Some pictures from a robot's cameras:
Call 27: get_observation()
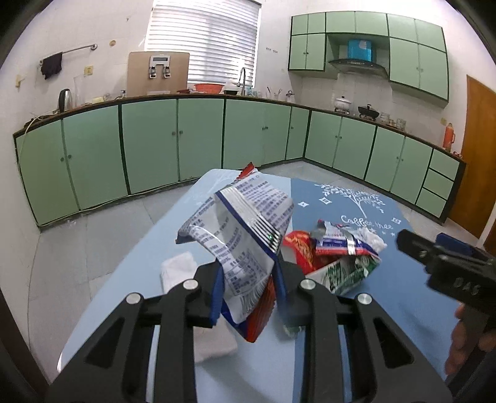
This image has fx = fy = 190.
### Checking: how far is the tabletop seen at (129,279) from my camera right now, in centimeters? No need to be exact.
19

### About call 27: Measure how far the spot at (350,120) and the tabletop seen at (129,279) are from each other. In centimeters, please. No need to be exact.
245

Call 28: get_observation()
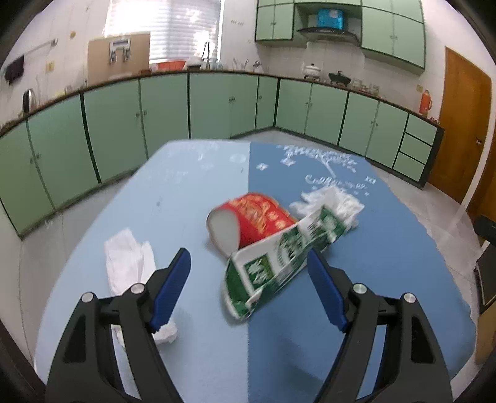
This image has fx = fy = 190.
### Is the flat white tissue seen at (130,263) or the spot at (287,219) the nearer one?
flat white tissue seen at (130,263)

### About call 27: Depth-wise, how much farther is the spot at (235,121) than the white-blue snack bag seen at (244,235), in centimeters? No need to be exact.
152

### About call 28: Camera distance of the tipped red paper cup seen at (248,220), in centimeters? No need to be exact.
18

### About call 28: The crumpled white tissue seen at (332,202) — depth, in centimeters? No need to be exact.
22

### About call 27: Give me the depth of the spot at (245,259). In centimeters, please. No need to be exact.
9

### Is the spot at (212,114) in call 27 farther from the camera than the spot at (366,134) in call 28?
nope

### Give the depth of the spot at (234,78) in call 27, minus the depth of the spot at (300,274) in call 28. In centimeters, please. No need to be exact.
178

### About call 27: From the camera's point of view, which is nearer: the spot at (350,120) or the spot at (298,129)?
spot at (350,120)

